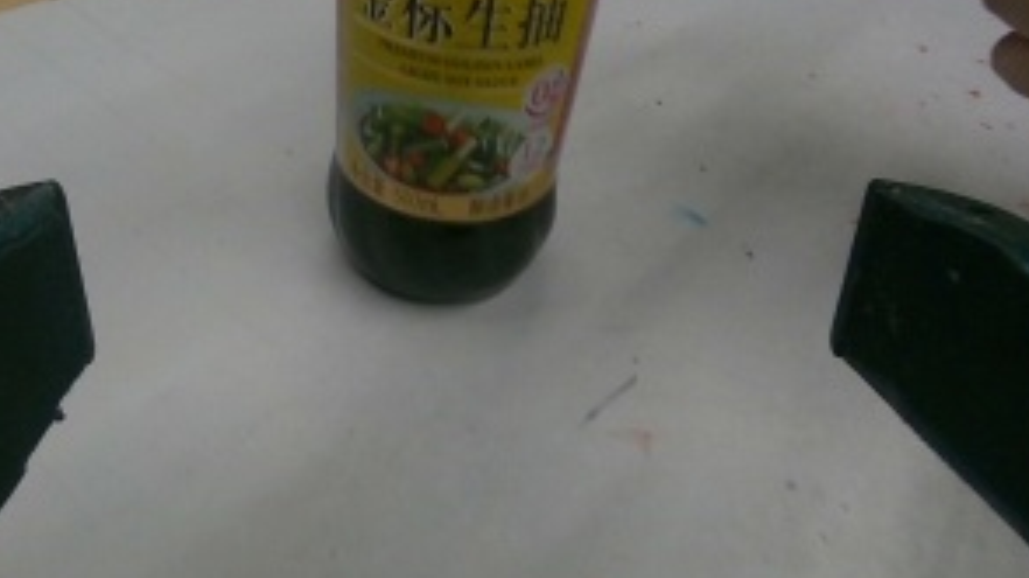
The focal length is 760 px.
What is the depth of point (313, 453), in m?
0.179
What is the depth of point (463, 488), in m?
0.176
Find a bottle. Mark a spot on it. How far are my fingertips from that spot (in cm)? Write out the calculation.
Where the fingertips would meet: at (489, 297), depth ~ 11.2 cm
Bottle: at (470, 47), depth ~ 15.6 cm
Ahead = object depth - fingertip depth = 15.6 - 11.2 = 4.4 cm
Right of the fingertips ~ 0.0 cm
Down from the fingertips ~ -4.9 cm
Total distance = sqrt(ahead**2 + right**2 + down**2) = sqrt(4.4**2 + 0.0**2 + (-4.9)**2) = 6.6 cm
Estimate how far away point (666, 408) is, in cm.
19.7
